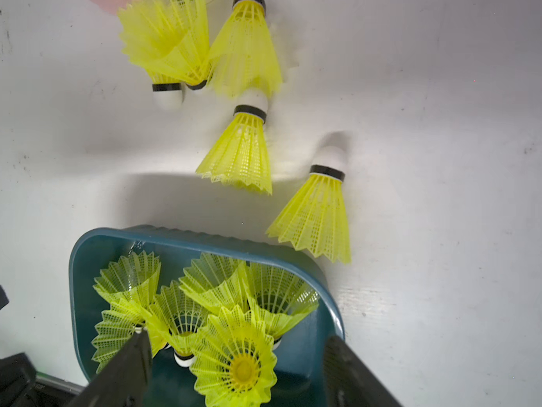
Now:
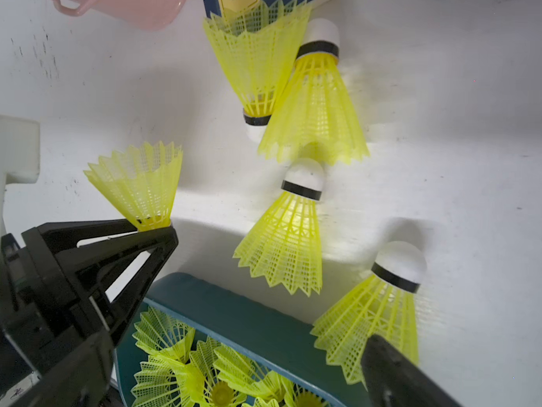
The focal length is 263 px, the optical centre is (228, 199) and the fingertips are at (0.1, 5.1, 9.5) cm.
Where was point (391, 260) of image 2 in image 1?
[323, 157]
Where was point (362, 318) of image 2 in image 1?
[314, 206]
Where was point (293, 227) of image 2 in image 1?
[245, 137]
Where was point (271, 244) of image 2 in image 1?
[227, 153]
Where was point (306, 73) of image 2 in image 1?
[242, 16]
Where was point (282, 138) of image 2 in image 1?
[228, 78]
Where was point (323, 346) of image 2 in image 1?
[286, 238]
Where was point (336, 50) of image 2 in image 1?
[263, 2]
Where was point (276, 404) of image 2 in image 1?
[239, 311]
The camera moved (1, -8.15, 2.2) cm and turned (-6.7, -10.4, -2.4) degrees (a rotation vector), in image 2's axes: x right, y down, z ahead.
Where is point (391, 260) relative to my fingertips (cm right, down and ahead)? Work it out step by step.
Same point in image 1: (323, 157)
Lens distortion: small
Without the rotation = (323, 157) rotated by (6.7, 10.4, 2.4) degrees = (388, 125)
Shift in y = 125 - 260 = -135 px
Pixels from centre = 125 - 199 = -74 px
Depth = (focal length × move down - pixels from centre × move ahead) / shift = (263 × (-8.15) - (-74) × 2.2) / (-135) = (-2143.45 - (-162.8)) / (-135) = -1980.65 / (-135) = 14.7 cm
Right of the camera ≈ 9.1 cm
Down from the camera ≈ 3.1 cm
Offset = (right, down, depth) - fingertips = (9.1, 3.1, 14.7) - (0.1, 5.1, 9.5) = (9.0, -2.0, 5.2) cm
Between the fingers? no
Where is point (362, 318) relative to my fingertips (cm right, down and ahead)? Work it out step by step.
Same point in image 1: (314, 206)
Lens distortion: small
Without the rotation = (314, 206) rotated by (6.7, 10.4, 2.4) degrees = (372, 179)
Shift in y = 179 - 318 = -139 px
Pixels from centre = 179 - 199 = -20 px
Depth = (focal length × move down - pixels from centre × move ahead) / shift = (263 × (-8.15) - (-20) × 2.2) / (-139) = (-2143.45 - (-44)) / (-139) = -2099.45 / (-139) = 15.1 cm
Right of the camera ≈ 7.7 cm
Down from the camera ≈ 6.4 cm
Offset = (right, down, depth) - fingertips = (7.7, 6.4, 15.1) - (0.1, 5.1, 9.5) = (7.6, 1.3, 5.6) cm
Between the fingers? no
